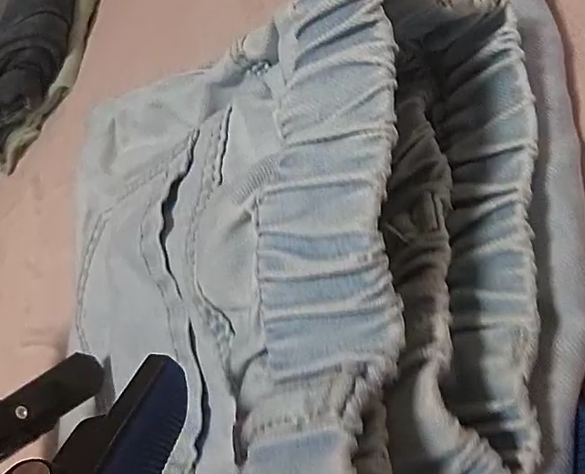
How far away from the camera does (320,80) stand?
0.109m

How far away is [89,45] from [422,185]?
1.687 ft

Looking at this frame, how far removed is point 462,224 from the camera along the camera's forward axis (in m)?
0.109

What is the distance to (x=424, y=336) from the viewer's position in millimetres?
96

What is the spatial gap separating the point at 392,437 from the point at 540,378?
29mm

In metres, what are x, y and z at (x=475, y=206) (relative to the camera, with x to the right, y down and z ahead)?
(0.037, -0.006, 0.108)

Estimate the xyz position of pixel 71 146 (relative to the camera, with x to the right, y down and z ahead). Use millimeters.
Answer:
(-185, -72, 436)

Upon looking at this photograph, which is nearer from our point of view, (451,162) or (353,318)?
(353,318)

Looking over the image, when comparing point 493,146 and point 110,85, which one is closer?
point 493,146

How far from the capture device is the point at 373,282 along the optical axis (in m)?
0.092

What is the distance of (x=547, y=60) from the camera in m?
0.112

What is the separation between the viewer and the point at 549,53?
0.370 feet

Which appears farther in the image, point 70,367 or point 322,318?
point 70,367

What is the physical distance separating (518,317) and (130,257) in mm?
142

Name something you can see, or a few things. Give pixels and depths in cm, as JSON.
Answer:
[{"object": "pants", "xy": [333, 244], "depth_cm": 9.8}]

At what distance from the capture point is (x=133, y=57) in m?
0.382

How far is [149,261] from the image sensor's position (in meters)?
0.186

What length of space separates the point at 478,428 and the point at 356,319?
3.1cm
